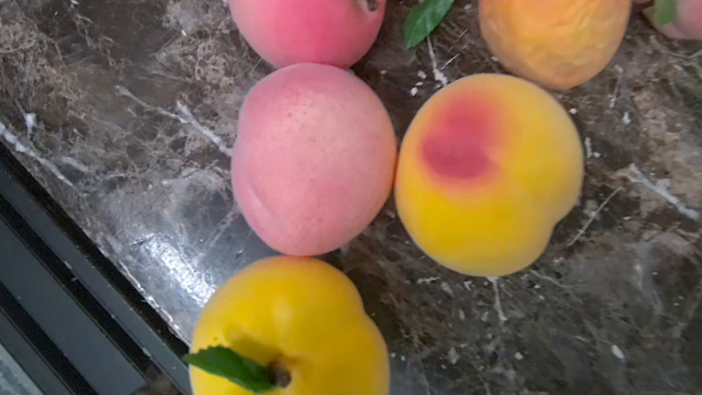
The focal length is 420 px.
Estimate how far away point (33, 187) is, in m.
0.240
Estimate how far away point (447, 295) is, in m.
0.220
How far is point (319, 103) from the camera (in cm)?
16.3
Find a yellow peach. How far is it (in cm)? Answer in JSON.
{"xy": [490, 165], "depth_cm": 15.4}
